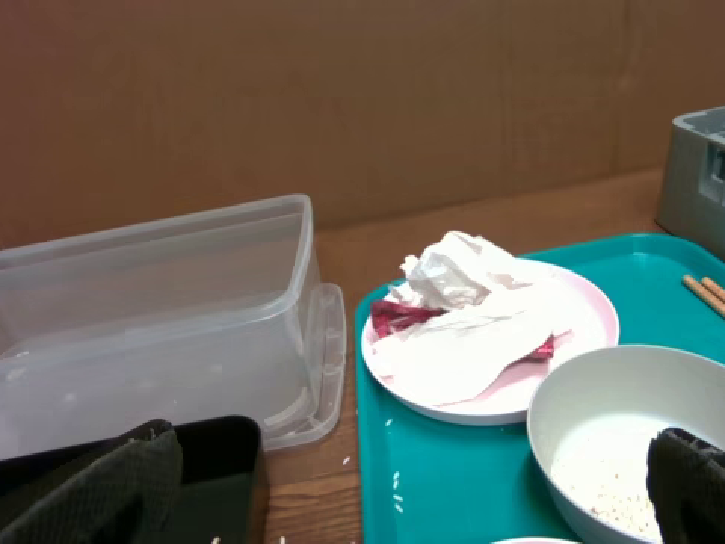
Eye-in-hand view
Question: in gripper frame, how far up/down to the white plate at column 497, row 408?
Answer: 5.5 inches down.

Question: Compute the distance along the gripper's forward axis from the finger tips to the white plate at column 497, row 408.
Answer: 6.7 inches.

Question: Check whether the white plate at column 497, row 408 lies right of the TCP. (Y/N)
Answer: Y.

